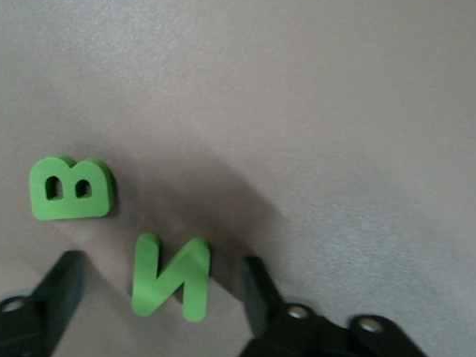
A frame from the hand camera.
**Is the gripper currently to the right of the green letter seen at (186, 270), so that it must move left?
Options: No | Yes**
No

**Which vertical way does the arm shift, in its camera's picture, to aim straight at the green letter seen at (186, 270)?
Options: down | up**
up

